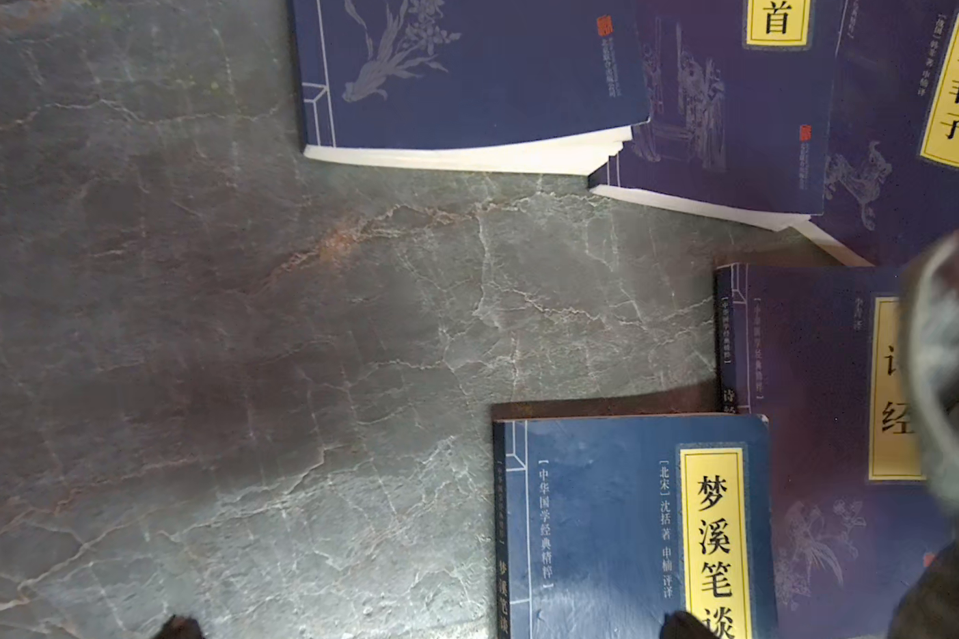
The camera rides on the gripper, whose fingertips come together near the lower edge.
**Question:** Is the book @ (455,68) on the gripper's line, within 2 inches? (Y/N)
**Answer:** N.

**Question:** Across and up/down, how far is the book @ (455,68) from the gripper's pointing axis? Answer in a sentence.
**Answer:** Aligning the claw with the book @ (455,68) in the tool frame takes 0.3 inches right and 4.2 inches up.

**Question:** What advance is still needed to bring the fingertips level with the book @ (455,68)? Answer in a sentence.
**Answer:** Ignoring sideways offset, the book @ (455,68) is ahead of the fingertips along the gripper's pointing direction by 5.6 inches.

